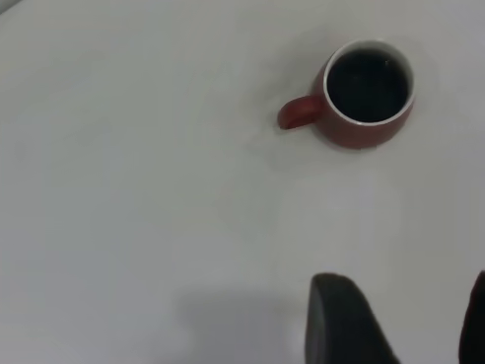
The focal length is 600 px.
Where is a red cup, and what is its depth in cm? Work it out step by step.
Pixel: (314, 108)
Opposite edges: (324, 135), (402, 54)
Apparent size = sqrt((402 - 324)^2 + (135 - 54)^2) = 112 px
Actual size: about 10.4 cm
Distance = focal length * actual size / apparent size = 600 * 10.4 / 112 = 55.7 cm
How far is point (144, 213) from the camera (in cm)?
64.3
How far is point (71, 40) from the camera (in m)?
0.689
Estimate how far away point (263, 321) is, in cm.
60.5
